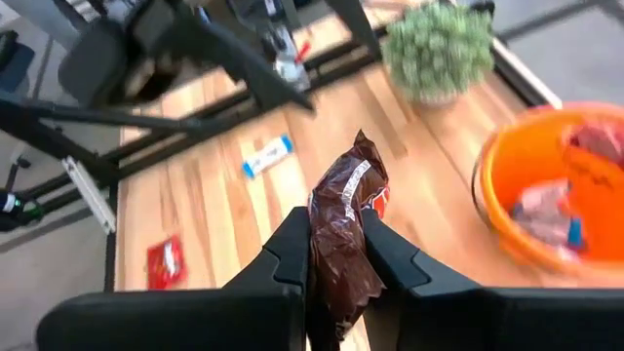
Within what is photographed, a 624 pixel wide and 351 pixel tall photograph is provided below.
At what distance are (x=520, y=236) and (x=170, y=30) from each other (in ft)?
1.019

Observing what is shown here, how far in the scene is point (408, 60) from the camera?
44.3cm

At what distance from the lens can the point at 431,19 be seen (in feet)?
1.407

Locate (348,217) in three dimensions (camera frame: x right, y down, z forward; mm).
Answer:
(11, 12, 88)

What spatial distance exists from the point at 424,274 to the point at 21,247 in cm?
248.2

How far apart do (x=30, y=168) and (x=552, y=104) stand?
2.844 meters

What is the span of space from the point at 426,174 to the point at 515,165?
125 mm

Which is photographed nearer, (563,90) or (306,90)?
(306,90)

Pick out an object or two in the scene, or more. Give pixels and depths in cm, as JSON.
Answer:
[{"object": "dark brown candy packet", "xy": [343, 210], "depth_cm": 9.0}, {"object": "pot", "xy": [440, 44], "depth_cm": 41.2}]

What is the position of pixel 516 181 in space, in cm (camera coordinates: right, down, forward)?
(25.2, 1.1, 38.5)

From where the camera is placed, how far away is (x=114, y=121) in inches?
20.78

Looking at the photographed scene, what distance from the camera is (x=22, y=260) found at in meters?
1.770

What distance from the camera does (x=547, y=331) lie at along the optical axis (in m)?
0.037

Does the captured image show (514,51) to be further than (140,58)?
Yes

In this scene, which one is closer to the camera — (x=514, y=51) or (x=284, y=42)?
(x=284, y=42)

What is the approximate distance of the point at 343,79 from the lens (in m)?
0.609

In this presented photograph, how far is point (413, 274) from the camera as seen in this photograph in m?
0.063

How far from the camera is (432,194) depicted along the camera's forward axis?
458mm
